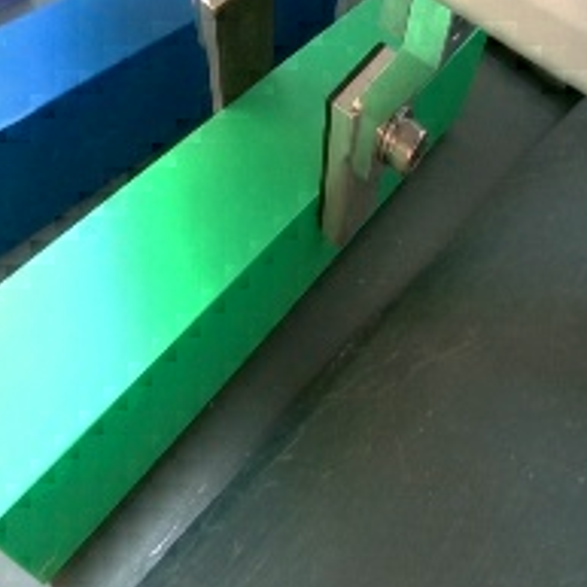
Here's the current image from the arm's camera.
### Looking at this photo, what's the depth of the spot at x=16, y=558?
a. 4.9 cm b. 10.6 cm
b

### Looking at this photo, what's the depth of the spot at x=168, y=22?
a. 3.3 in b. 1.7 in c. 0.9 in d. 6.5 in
d

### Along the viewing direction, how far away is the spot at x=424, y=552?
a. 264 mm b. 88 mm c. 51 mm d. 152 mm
b

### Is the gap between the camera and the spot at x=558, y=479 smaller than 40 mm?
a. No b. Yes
a

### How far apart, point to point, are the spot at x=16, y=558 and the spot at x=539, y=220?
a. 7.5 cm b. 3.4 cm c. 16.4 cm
c

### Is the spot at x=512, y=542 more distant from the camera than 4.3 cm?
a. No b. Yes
b

